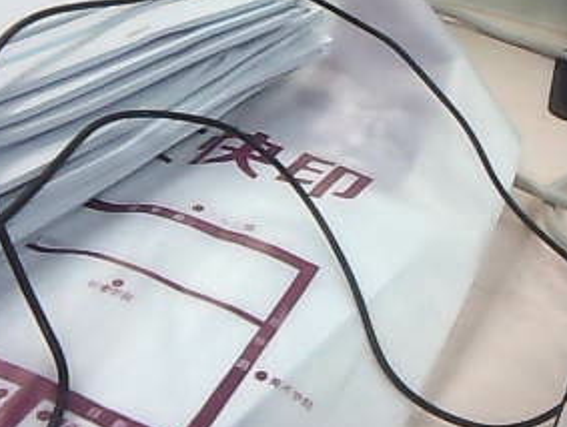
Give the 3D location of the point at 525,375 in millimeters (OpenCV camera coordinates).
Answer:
(92, 62, 342)

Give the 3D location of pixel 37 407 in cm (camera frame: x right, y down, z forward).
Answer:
(-6.7, 5.4, 27.6)

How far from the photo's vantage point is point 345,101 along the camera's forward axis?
438mm

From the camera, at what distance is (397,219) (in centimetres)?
36.7

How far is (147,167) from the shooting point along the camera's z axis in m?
0.376

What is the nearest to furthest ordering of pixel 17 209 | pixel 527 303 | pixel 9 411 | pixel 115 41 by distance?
pixel 9 411
pixel 17 209
pixel 115 41
pixel 527 303

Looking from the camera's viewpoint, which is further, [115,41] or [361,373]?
[115,41]

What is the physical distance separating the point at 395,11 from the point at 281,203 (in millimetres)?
148

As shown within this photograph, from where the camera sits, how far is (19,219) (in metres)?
0.318

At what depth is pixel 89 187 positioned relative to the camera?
1.115 ft

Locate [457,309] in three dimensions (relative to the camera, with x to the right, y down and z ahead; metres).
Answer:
(0.065, 0.037, 0.341)

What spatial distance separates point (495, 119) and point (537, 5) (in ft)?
0.885

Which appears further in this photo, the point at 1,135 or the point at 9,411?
the point at 1,135

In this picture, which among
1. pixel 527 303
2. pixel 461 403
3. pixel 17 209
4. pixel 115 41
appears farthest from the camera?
pixel 527 303

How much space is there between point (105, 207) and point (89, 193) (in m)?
0.014

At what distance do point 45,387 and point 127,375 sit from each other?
0.89 inches

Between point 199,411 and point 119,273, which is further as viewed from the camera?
point 119,273

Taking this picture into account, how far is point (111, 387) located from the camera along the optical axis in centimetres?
28.6

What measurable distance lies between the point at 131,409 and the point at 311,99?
201mm

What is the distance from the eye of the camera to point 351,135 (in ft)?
1.361

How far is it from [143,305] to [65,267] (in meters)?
0.031

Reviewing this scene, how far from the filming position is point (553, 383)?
0.340 m

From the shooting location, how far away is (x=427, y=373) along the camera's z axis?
322mm
